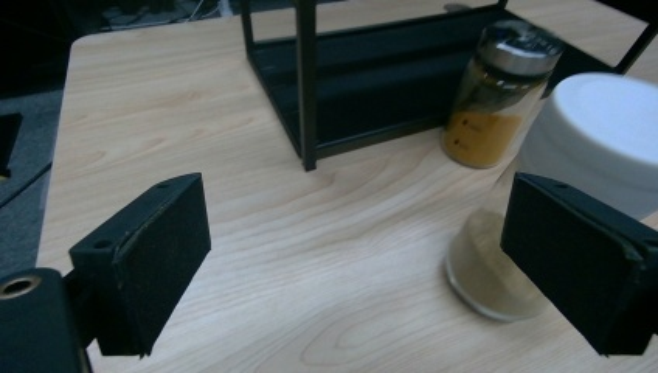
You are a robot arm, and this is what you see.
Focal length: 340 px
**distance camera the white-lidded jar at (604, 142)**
107 millimetres

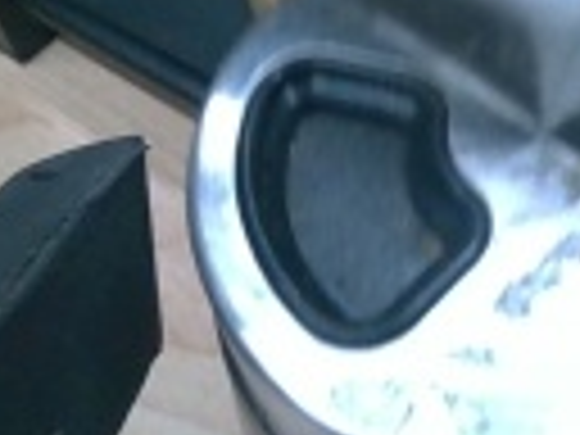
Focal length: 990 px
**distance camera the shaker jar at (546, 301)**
62 millimetres

